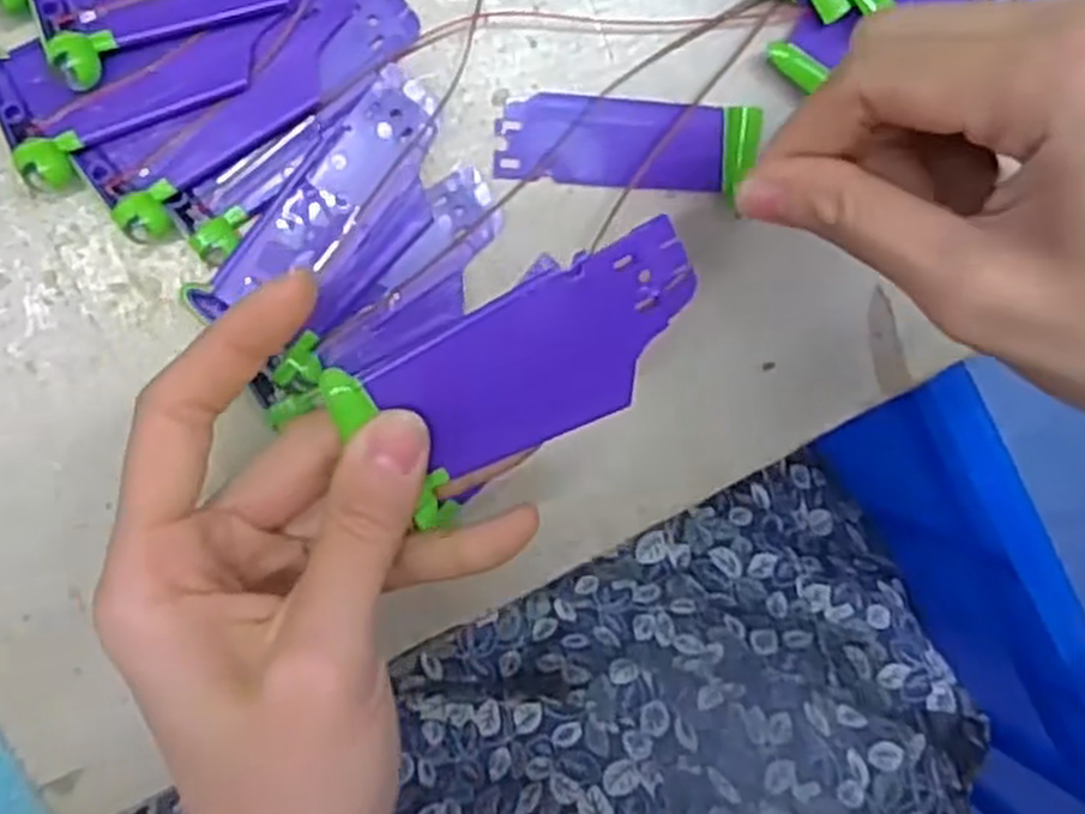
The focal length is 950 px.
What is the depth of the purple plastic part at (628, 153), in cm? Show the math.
Edge pixels: (496, 134), (758, 155)
Real size ~ 8.0 cm
Size in the image = sqrt((758 - 496)**2 + (155 - 134)**2) = 263 px
Depth = focal length * real size / size in the image = 950 * 8.0 / 263 = 28.9 cm
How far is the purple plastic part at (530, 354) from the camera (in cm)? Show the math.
Edge pixels: (341, 433), (693, 266)
Real size ~ 9.2 cm
Size in the image = sqrt((693 - 341)**2 + (433 - 266)**2) = 390 px
Depth = focal length * real size / size in the image = 950 * 9.2 / 390 = 22.4 cm
